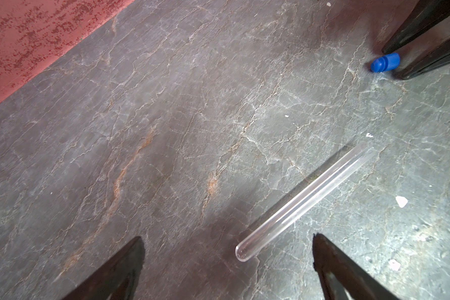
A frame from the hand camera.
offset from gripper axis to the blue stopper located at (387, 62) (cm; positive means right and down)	+17, -8
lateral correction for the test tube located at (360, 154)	right
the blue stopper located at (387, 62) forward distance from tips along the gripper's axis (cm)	13
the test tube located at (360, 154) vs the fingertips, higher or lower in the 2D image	higher
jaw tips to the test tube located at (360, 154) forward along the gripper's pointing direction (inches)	3
